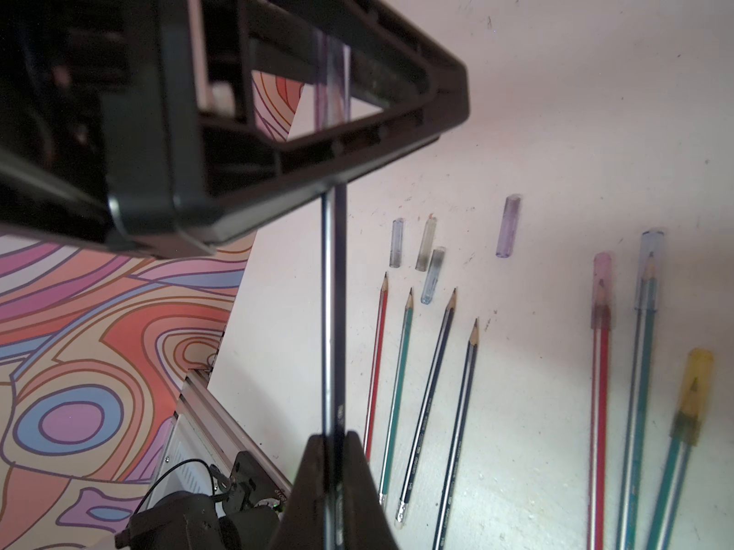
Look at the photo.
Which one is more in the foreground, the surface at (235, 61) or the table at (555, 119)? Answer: The closer one is the surface at (235, 61).
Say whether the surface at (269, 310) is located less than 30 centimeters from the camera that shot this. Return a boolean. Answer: false
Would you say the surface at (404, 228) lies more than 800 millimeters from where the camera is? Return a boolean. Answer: false
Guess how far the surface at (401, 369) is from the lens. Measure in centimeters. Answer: Somewhere near 28.8 centimeters.
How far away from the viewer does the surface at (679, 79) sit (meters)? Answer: 0.230 meters from the camera.
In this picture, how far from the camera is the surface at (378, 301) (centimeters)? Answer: 32.4 centimeters from the camera.
